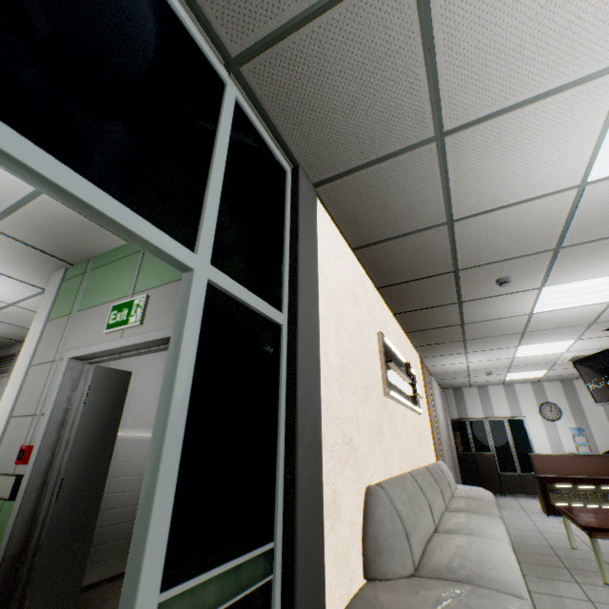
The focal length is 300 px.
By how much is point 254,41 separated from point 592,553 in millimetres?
6980

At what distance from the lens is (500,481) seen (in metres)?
9.34

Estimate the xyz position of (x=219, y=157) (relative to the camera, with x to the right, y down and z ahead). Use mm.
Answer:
(-425, -734, 1520)

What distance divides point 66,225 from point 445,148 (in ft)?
11.3

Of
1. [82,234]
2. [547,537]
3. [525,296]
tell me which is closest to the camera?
[82,234]

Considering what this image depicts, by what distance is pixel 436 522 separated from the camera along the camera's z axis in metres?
3.00

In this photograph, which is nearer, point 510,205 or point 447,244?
point 510,205

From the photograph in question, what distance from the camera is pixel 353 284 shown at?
3.17 metres

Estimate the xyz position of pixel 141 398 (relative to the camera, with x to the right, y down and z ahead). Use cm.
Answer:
(-227, 130, 423)

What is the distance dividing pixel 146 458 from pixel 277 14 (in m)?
4.82

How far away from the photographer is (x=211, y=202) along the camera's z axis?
54.9 inches

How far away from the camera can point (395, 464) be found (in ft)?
10.7

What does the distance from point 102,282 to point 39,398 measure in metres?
1.21

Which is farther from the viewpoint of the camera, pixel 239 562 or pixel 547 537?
pixel 547 537

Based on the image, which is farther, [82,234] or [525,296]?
[525,296]

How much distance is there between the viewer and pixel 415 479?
3.16 metres

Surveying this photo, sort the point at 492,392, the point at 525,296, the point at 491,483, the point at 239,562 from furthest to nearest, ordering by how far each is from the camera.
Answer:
the point at 492,392 > the point at 491,483 > the point at 525,296 > the point at 239,562

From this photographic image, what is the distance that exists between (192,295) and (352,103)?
1599 millimetres

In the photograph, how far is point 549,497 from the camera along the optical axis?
658cm

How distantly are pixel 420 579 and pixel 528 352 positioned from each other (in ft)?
22.2

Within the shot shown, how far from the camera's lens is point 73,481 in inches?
105

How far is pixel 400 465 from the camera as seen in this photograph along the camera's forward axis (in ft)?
11.3

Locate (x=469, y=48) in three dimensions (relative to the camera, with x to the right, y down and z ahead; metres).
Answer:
(0.89, -1.38, 1.64)
